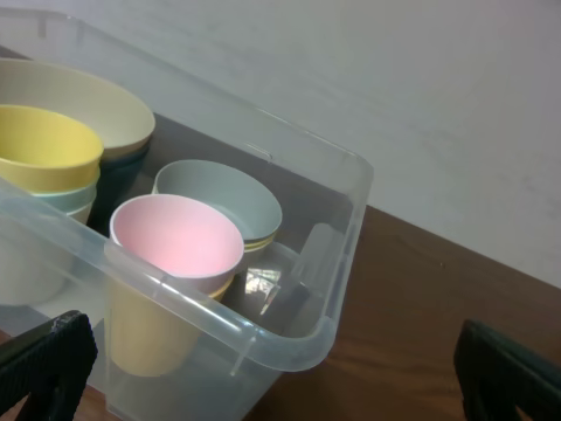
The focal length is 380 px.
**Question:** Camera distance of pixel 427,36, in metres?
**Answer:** 0.485 m.

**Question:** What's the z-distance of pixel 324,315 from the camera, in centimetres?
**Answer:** 16.2 cm.

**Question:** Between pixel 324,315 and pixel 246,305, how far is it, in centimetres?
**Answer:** 18.7 cm.

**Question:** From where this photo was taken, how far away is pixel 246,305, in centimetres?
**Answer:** 33.8 cm.

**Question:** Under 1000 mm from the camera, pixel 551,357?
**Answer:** Yep.

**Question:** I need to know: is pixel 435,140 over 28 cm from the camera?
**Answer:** Yep.

